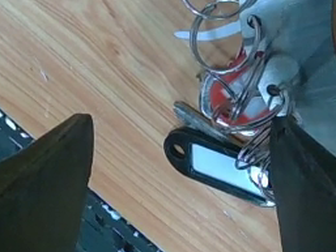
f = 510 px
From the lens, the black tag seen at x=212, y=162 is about 18.7 cm away.
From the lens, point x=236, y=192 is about 18.9 cm away.
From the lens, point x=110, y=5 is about 17.4 cm away.
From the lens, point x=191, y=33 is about 16.4 cm away.
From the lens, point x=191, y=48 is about 16.7 cm away.
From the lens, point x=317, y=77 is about 14.8 cm away.
